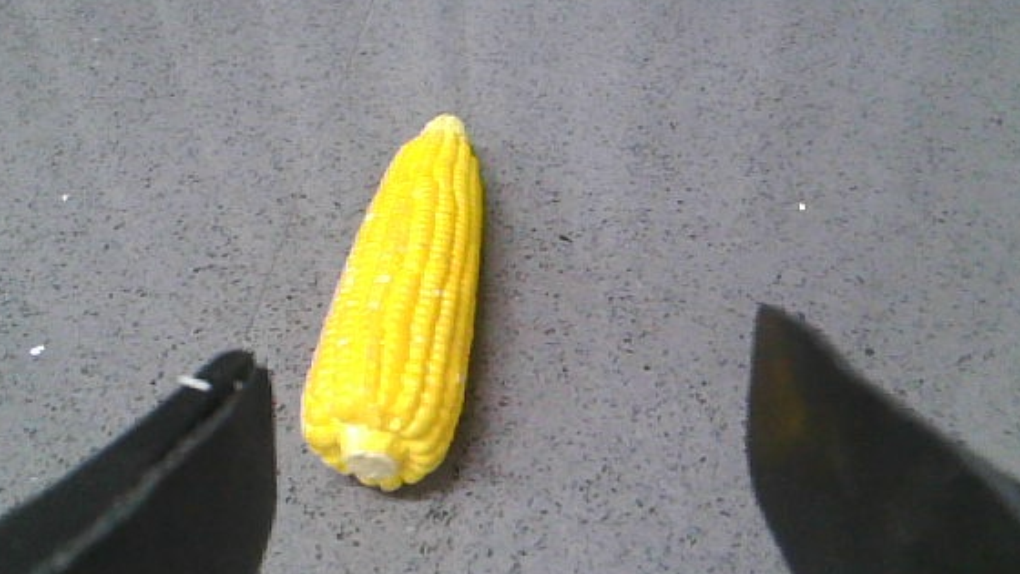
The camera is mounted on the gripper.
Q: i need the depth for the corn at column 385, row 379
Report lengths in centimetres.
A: Approx. 27.3 centimetres
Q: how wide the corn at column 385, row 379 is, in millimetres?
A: Approx. 48 millimetres
